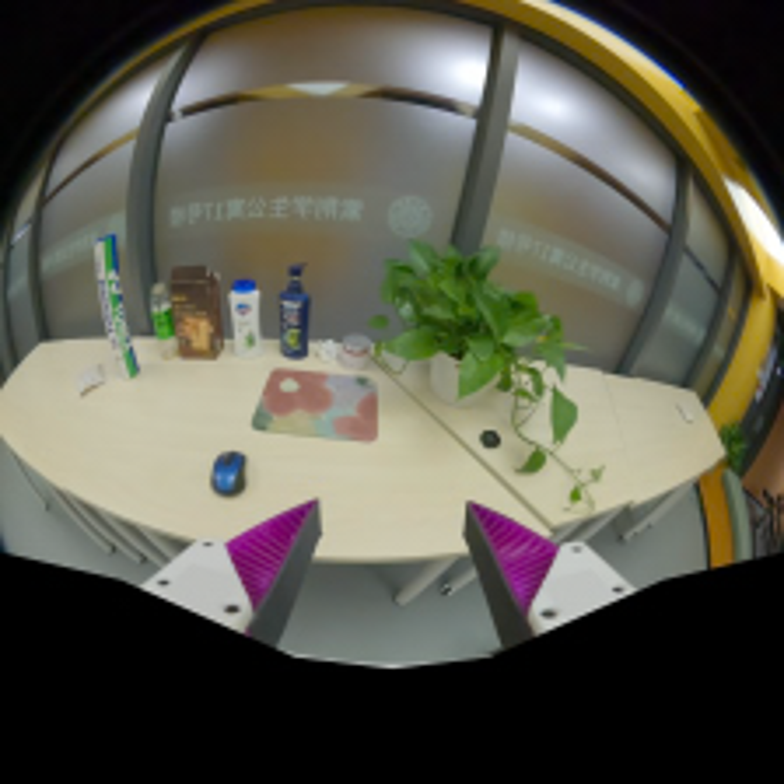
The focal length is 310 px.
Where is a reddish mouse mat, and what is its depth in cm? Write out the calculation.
Location: (316, 407)
Edges: (262, 399), (377, 410)
Size in pixels = √((377 − 262)² + (410 − 399)²) = 116 px
Physical size ≈ 25.4 cm
Distance from the camera = focal length × physical size ÷ size in pixels = 310 × 25.4 ÷ 116 = 67.9 cm
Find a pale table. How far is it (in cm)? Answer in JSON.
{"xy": [141, 456], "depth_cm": 43.3}
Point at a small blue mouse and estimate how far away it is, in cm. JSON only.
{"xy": [229, 470], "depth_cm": 43.6}
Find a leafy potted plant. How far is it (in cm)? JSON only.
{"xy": [474, 323], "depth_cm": 59.8}
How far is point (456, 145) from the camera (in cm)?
60.8
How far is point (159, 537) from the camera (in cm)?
54.5
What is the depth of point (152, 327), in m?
0.767
